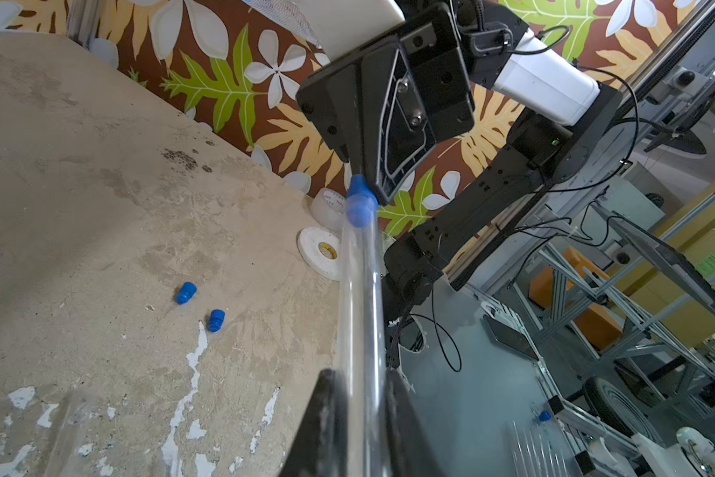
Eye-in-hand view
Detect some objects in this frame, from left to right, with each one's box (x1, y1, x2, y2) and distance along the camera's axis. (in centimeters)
1. blue cap: [207, 309, 225, 333], 35.8 cm
2. white tape roll: [298, 227, 340, 281], 60.9 cm
3. white tape roll: [310, 188, 345, 233], 67.7 cm
4. blue cap: [346, 174, 379, 228], 13.4 cm

